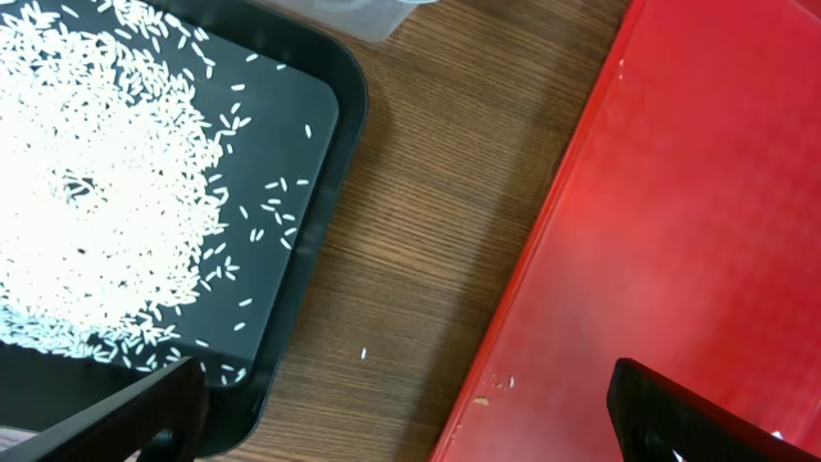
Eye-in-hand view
Input: How far left or right of the fingertips is the shallow black rectangular tray at pixel (53, 385) in cm? Answer in JSON. Count right as positive.
Output: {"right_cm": -16.1}
Input: State the up/down offset of the shallow black rectangular tray at pixel (53, 385) from the gripper's pointing line in the gripper's own frame. Use cm. Answer in JSON. Count down as positive.
Output: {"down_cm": 7.2}
Input: How far back from the lens is the shallow black rectangular tray at pixel (53, 385) in cm? Answer in JSON.
Output: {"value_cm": 18.6}
